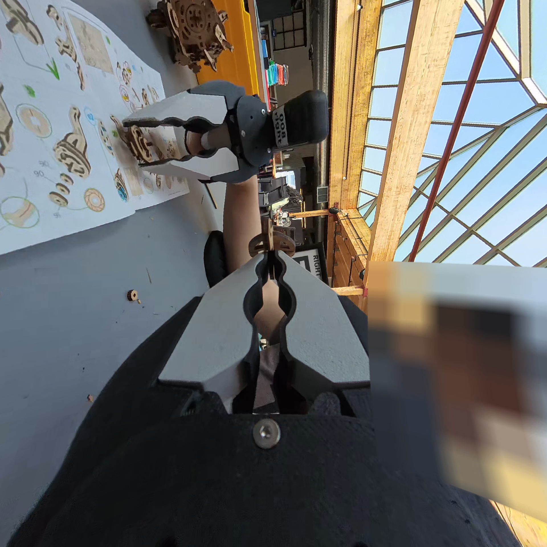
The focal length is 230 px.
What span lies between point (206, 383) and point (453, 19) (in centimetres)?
513.1

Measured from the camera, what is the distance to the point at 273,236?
0.15 meters

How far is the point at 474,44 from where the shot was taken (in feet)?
14.02

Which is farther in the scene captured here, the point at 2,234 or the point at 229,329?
the point at 2,234

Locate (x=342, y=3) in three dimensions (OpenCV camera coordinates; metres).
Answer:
(1.505, -5.857, 4.980)

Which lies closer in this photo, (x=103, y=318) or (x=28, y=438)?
(x=28, y=438)

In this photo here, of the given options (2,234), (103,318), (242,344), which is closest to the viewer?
(242,344)

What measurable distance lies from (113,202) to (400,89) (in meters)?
4.85

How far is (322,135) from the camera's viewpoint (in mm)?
231

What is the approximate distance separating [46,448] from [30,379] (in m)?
0.04

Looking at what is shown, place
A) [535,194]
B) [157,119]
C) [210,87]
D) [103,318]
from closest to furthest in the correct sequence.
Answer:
[103,318] < [157,119] < [210,87] < [535,194]

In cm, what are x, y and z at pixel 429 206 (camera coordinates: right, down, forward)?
(321.5, -137.5, 472.2)

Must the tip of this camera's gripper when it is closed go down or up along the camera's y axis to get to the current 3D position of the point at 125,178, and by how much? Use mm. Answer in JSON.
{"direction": "up", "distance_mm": 69}

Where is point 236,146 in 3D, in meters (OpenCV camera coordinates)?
(-0.043, -0.147, 0.265)

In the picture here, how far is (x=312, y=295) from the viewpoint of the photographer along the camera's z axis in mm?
96

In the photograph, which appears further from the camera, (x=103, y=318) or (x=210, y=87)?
(x=210, y=87)

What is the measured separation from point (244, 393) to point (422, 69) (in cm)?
490.9

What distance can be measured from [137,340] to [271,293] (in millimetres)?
299

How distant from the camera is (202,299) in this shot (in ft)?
0.31

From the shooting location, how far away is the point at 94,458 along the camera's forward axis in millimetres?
50

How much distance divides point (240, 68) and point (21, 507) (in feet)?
1.87

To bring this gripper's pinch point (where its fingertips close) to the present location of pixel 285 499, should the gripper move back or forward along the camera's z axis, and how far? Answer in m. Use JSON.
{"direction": "back", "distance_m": 0.111}

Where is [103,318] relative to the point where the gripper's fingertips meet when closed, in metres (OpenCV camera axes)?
(-0.125, 0.048, 0.017)

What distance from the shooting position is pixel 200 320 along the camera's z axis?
0.09 metres

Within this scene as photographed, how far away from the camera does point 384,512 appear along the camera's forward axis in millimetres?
40

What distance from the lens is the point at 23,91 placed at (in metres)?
0.12

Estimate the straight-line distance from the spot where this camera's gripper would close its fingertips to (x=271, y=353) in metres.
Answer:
0.35
